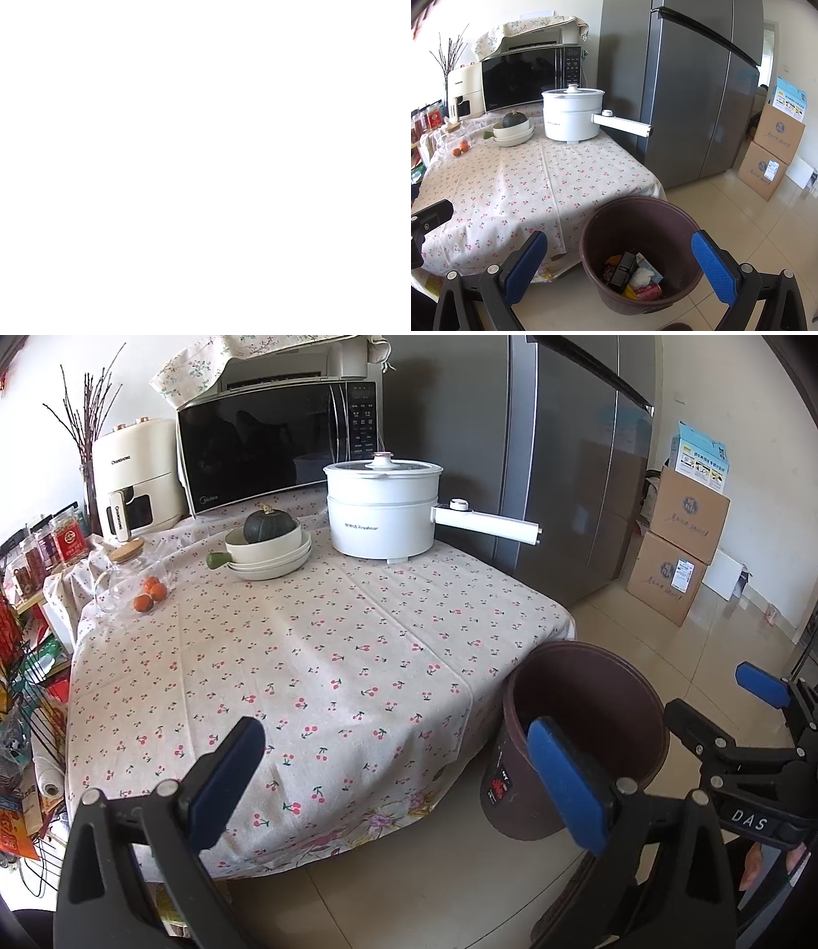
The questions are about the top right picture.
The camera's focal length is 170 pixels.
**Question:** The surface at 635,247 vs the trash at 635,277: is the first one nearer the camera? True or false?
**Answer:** false

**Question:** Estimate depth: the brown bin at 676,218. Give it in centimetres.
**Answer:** 38.6 centimetres

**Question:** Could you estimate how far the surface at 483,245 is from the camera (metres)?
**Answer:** 0.246 metres

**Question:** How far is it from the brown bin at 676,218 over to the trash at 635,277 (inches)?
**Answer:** 8.3 inches

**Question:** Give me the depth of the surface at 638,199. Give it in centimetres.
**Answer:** 40.9 centimetres

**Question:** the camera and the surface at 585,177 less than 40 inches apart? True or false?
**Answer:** true

